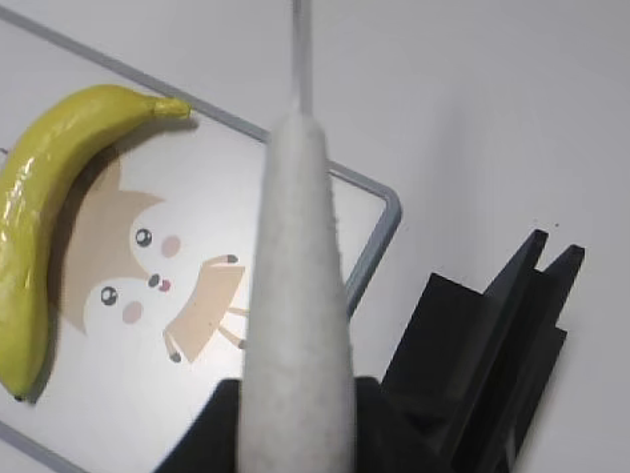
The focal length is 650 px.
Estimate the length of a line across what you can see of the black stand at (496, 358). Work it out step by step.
True size ~ 7.6 cm
Edge pixels: (410, 323), (546, 379)
Size in the image = sqrt((546 - 410)**2 + (379 - 323)**2) = 147 px
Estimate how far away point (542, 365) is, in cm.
34.7
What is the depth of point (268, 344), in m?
0.10
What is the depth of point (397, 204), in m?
0.37
